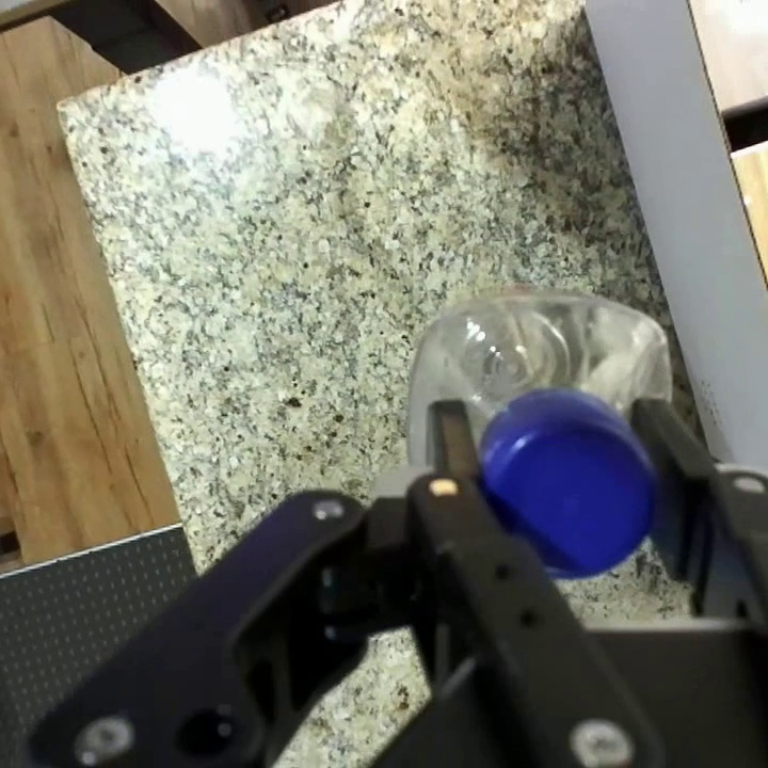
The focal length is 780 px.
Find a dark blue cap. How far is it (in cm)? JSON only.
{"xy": [568, 473], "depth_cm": 13.6}
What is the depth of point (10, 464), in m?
1.595
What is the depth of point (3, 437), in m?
1.594
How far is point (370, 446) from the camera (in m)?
0.680
